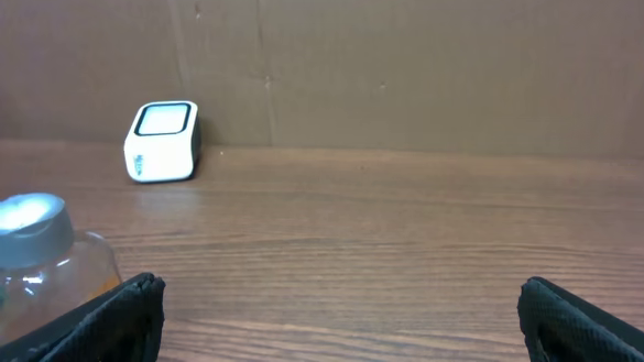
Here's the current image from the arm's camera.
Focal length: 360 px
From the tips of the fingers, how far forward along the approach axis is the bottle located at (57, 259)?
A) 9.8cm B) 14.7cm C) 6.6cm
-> C) 6.6cm
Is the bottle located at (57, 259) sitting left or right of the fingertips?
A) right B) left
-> B) left
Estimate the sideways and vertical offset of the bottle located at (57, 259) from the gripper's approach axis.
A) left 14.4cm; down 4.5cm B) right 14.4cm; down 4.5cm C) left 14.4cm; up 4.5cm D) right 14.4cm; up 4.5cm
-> A) left 14.4cm; down 4.5cm
